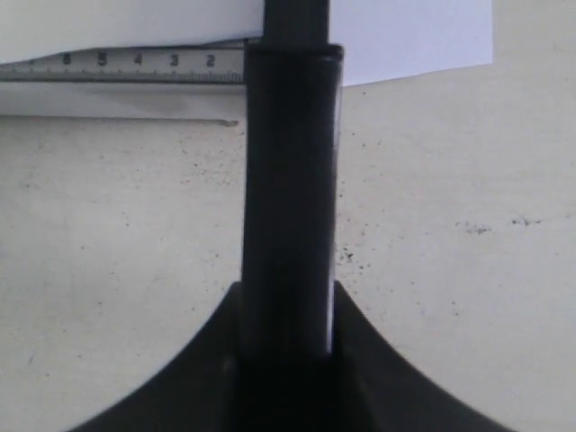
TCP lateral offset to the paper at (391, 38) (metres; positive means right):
0.037
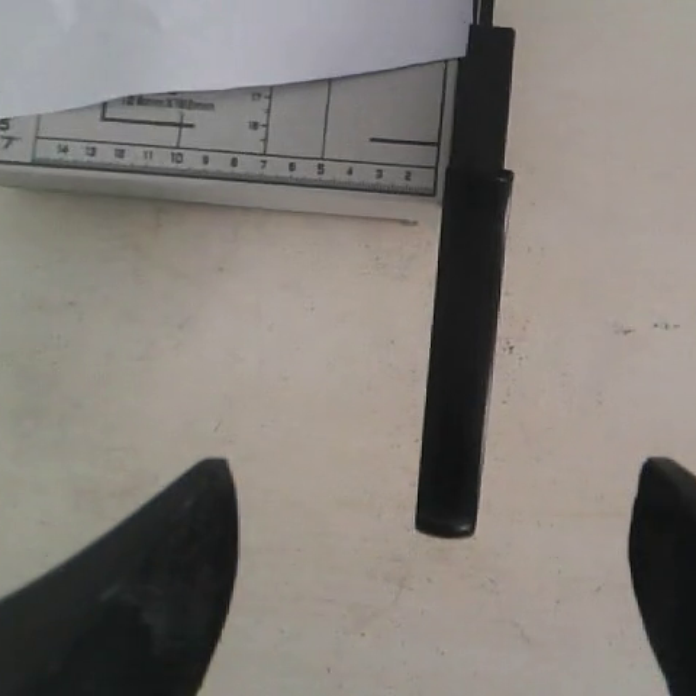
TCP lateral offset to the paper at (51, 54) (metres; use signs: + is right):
-0.135
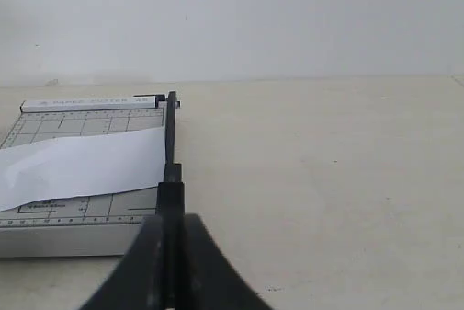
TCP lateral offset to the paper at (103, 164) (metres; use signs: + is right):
-0.065
